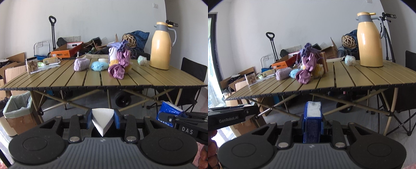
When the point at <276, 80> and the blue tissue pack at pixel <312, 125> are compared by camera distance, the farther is the point at <276, 80>.
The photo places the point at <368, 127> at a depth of 66.1 cm.
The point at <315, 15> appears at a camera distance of 101.9 cm.
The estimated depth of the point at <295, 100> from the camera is 108.0 cm.
